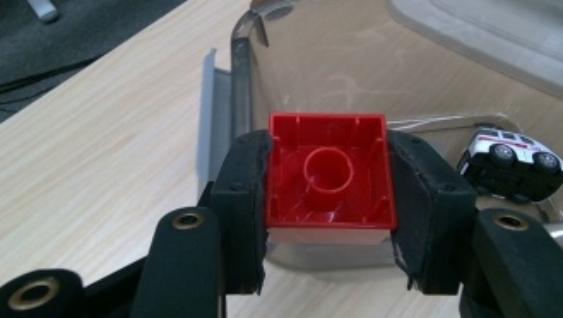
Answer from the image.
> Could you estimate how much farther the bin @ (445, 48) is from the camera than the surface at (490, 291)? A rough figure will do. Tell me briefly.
About 29 cm.
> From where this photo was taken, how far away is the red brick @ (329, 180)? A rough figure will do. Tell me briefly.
About 12 cm from the camera.
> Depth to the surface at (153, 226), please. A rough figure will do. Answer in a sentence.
Its depth is about 30 cm.
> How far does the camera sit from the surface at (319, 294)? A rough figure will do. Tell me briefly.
Around 26 cm.
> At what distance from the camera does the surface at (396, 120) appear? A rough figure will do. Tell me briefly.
32 cm from the camera.
